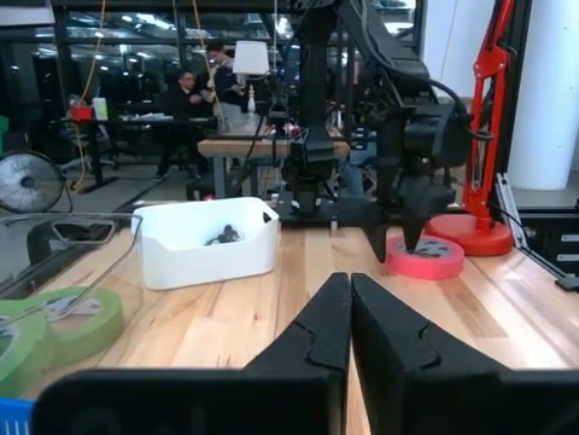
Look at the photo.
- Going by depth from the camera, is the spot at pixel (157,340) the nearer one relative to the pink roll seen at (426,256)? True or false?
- true
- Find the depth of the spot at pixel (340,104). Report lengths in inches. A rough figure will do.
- 87 in
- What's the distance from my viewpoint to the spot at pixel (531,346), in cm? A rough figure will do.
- 39 cm
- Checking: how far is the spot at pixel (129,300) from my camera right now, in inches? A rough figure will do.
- 19 in
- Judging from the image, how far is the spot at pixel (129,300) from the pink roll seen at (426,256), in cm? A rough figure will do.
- 40 cm
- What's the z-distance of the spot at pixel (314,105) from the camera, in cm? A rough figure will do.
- 70 cm
